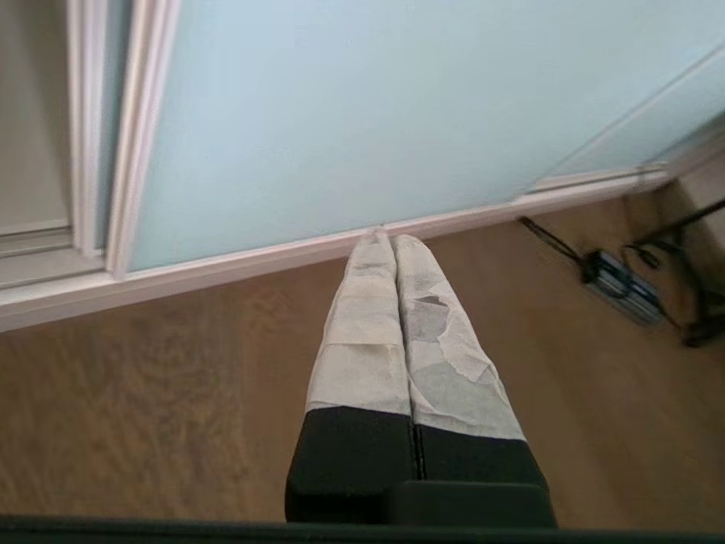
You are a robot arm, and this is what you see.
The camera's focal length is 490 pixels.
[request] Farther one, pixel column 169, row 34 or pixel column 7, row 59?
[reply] Pixel column 7, row 59, by depth.
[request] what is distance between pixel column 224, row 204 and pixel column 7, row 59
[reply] Somewhere around 42.7 cm.
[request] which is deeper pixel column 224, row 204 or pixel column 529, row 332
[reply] Pixel column 529, row 332, I'd say.
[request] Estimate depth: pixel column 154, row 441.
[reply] Approximately 67.6 cm.
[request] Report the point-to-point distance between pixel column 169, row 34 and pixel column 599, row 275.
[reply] The distance is about 122.5 cm.
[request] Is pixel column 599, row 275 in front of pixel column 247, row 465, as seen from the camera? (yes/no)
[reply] No.
